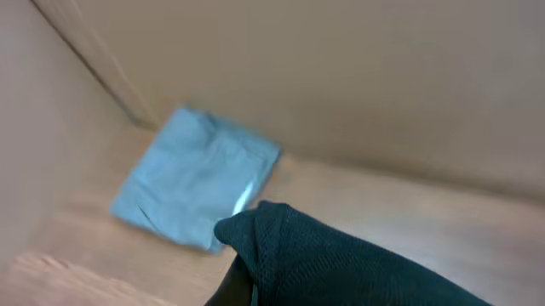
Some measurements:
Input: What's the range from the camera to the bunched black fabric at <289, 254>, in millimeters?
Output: 75 millimeters
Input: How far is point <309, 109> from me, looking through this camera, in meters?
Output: 0.523 meters
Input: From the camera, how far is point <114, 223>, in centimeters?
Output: 63.8 centimeters
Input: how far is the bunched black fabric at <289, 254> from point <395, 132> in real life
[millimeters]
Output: 489 millimeters
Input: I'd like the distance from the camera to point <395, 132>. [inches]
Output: 19.9 inches
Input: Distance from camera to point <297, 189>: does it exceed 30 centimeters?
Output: yes
